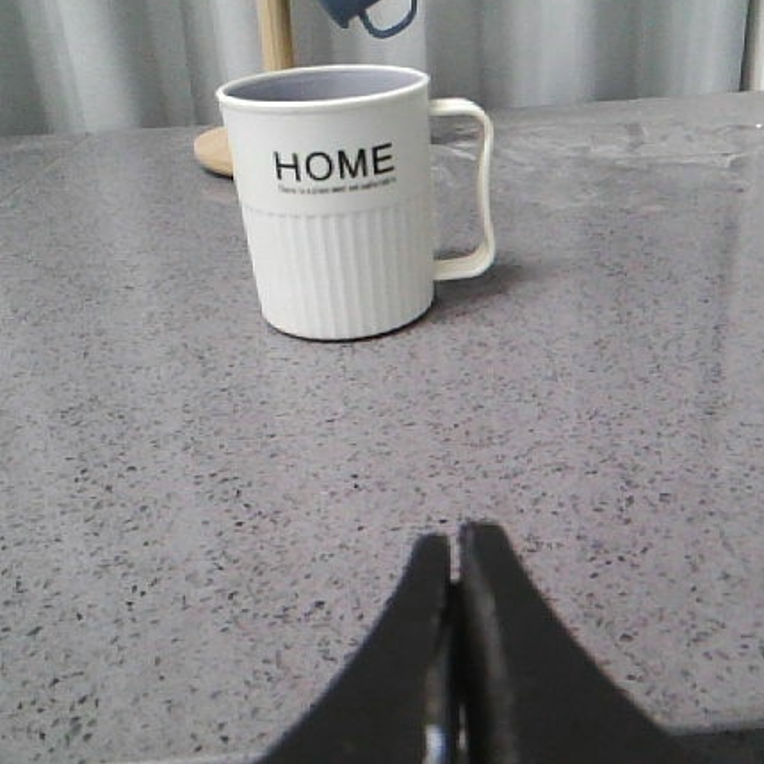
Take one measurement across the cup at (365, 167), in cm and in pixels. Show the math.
Physical size ≈ 11.6 cm
Edges: (344, 64), (399, 328)
Size in the image = √((399 - 344)² + (328 - 64)²) = 270 px
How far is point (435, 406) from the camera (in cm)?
31.4
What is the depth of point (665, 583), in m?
0.23
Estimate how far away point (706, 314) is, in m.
0.37
